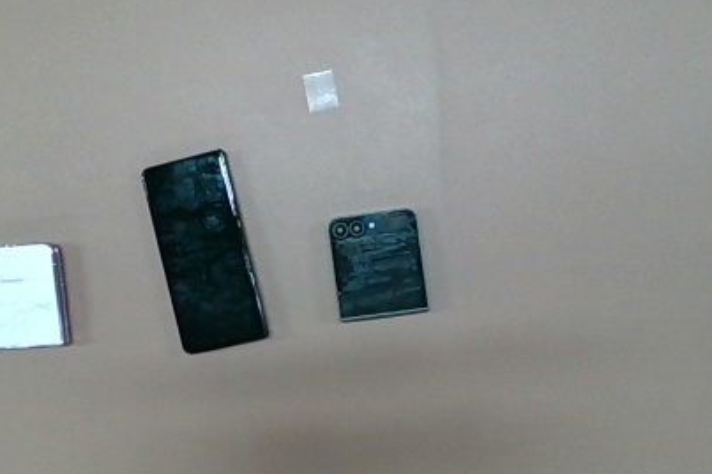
Operator: A pointer held at the lilac phone at <22, 298> should indicate the flip phone at <377, 266>. Which way in the image does it aim horizontally, left or right?
Robot: right
Operator: Would pushing the lilac phone at <22, 298> away from the flip phone at <377, 266> send it rightward in this image?
Robot: no
